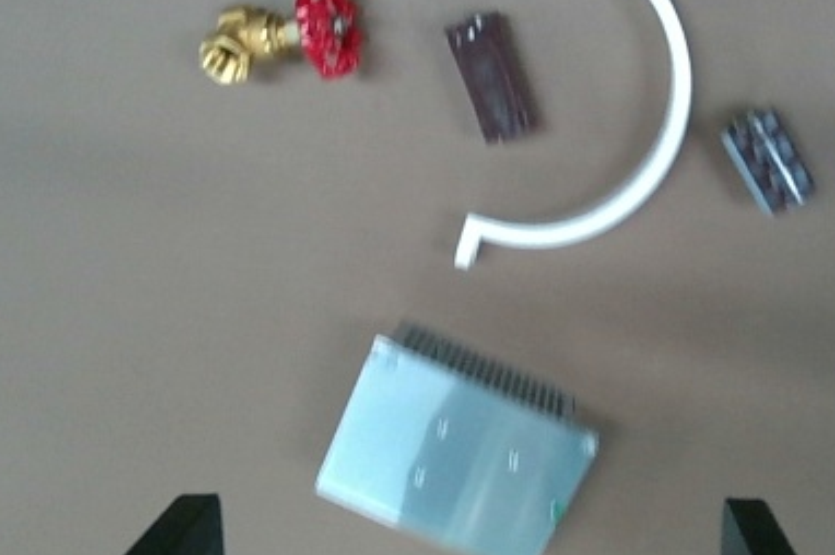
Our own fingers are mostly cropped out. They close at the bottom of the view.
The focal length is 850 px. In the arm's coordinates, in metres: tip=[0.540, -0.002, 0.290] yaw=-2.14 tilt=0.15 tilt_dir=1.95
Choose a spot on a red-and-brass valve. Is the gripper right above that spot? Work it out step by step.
Red-and-brass valve: pixel (287, 40)
Going straight down, the gripper lands at: (552, 228)
Offset right in the image ≈ -0.128 m
Offset up in the image ≈ 0.098 m
Image right, in the arm's axes = (cos(yaw), sin(yaw)) = (cos(-2.14), sin(-2.14)) = (-0.539, -0.842)
Image up, in the arm's axes = (-sin(yaw), cos(yaw)) = (0.842, -0.539)
Move = offset right × image right + offset up × image up = -0.128 × (-0.539, -0.842) + 0.098 × (0.842, -0.539) = (0.152, 0.055) m
Goal = tip + move = (0.540, -0.002) + (0.152, 0.055) = (0.692, 0.053) m
Length of the move = √(0.152² + 0.055²) = 0.162 m
Lined up (within 0.02 m)? 0.162 ≥ 0.02, so no
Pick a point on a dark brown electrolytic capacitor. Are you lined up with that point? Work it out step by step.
Dark brown electrolytic capacitor: pixel (492, 77)
Going straight down, the gripper lands at: (552, 228)
Offset right in the image ≈ -0.029 m
Offset up in the image ≈ 0.077 m
Image right, in the arm's axes = (cos(yaw), sin(yaw)) = (cos(-2.14), sin(-2.14)) = (-0.539, -0.842)
Image up, in the arm's axes = (-sin(yaw), cos(yaw)) = (0.842, -0.539)
Move = offset right × image right + offset up × image up = -0.029 × (-0.539, -0.842) + 0.077 × (0.842, -0.539) = (0.080, -0.017) m
Goal = tip + move = (0.540, -0.002) + (0.080, -0.017) = (0.620, -0.019) m
Length of the move = √(0.080² + (-0.017)²) = 0.082 m
Lined up (within 0.02 m)? 0.082 ≥ 0.02, so no
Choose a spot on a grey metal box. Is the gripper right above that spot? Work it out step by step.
Grey metal box: pixel (455, 453)
Going straight down, the gripper lands at: (552, 228)
Offset right in the image ≈ -0.053 m
Offset up in the image ≈ -0.121 m
Image right, in the arm's axes = (cos(yaw), sin(yaw)) = (cos(-2.14), sin(-2.14)) = (-0.539, -0.842)
Image up, in the arm's axes = (-sin(yaw), cos(yaw)) = (0.842, -0.539)
Move = offset right × image right + offset up × image up = -0.053 × (-0.539, -0.842) + (-0.121) × (0.842, -0.539) = (-0.073, 0.110) m
Goal = tip + move = (0.540, -0.002) + (-0.073, 0.110) = (0.467, 0.108) m
Length of the move = √((-0.073)² + 0.110²) = 0.132 m
Lined up (within 0.02 m)? 0.132 ≥ 0.02, so no
